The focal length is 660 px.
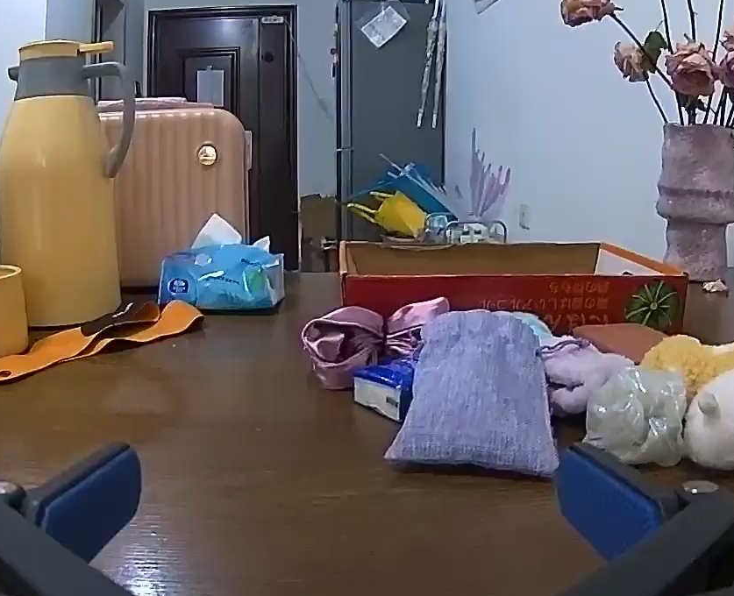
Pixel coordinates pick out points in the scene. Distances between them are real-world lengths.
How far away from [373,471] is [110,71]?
20.77 inches

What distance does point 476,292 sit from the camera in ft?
1.85

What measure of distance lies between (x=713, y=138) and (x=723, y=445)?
695 mm

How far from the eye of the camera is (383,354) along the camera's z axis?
0.52 metres

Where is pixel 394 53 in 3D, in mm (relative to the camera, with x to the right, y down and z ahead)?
(146, -1280, 3276)

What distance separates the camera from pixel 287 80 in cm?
489.4

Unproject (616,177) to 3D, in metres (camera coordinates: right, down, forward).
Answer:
(0.650, -0.311, 1.598)

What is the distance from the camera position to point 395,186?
3.15m

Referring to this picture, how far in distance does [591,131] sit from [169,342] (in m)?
1.48

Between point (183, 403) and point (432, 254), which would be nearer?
point (183, 403)

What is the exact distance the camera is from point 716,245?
2.949ft

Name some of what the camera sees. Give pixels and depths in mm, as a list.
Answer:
- orange strap (92, 348): 563 mm
- brown table (224, 405): 452 mm
- red cardboard box (513, 287): 565 mm
- pale green scrunchie (636, 414): 344 mm
- yellow thermos (57, 195): 620 mm
- purple knit pouch (478, 396): 371 mm

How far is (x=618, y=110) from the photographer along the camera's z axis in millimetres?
1551

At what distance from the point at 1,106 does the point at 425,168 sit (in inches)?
85.00

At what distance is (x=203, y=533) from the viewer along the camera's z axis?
289 mm

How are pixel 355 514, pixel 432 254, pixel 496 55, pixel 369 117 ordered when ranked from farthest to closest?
pixel 369 117 > pixel 496 55 > pixel 432 254 > pixel 355 514

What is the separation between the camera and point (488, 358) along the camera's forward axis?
0.41 meters

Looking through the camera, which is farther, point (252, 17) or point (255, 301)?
point (252, 17)
